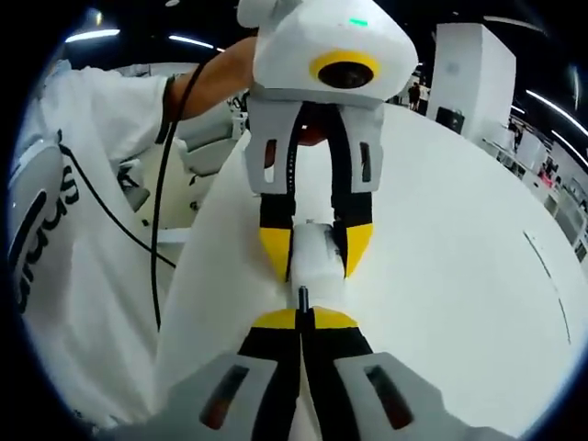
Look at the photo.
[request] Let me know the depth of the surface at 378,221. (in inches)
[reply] It's roughly 8.3 in from the lens.
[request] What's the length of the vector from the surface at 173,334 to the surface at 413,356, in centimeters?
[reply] Close to 18.4 cm.
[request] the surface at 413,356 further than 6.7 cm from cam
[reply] Yes.
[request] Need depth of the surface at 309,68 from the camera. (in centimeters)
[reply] Roughly 6.2 cm.
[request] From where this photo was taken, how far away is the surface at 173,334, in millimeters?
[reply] Somewhere near 107 mm.
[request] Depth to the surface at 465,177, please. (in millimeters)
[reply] Approximately 341 mm.
